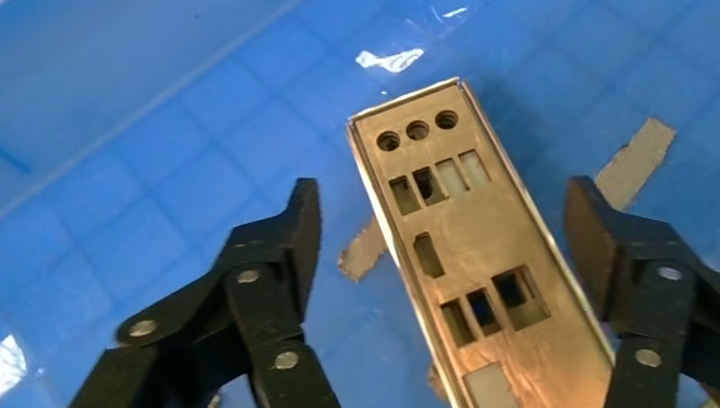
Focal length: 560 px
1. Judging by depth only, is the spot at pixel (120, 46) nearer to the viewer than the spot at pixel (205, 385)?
no
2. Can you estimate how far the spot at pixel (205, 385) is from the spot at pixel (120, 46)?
Somewhere around 13.8 cm.
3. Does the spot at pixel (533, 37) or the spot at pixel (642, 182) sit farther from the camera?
I think the spot at pixel (533, 37).
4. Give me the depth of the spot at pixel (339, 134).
Its depth is about 20.9 cm.
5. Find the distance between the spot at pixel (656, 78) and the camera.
Approximately 19.8 cm.
